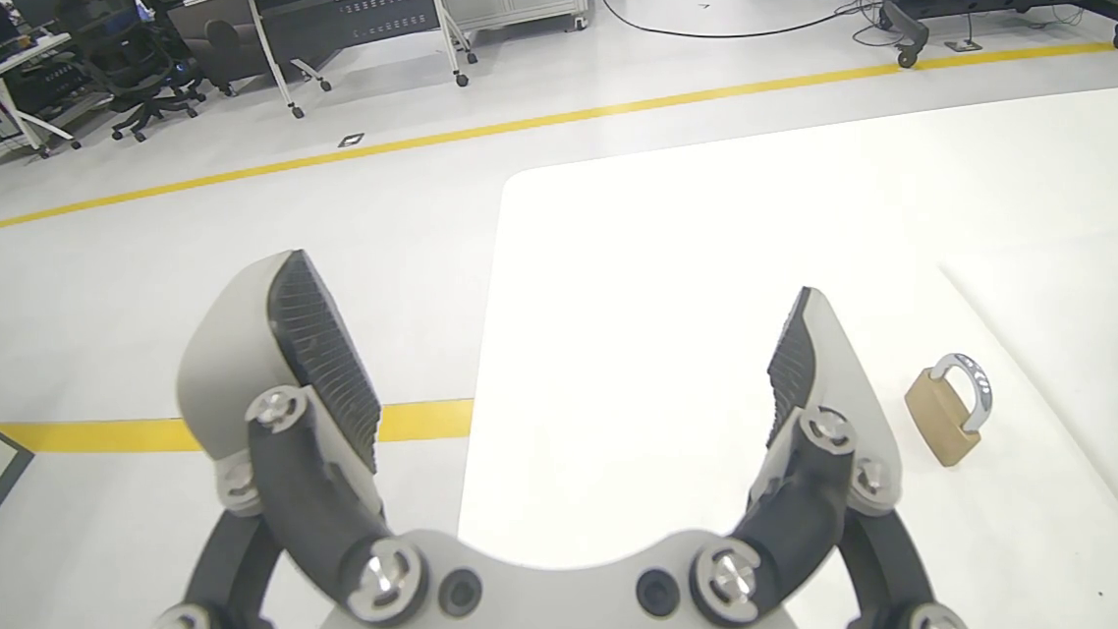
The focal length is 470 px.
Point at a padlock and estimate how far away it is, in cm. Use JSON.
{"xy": [946, 413], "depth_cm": 24.4}
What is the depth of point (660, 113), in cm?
220.2
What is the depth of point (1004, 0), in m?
2.090
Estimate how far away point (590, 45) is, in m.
2.959
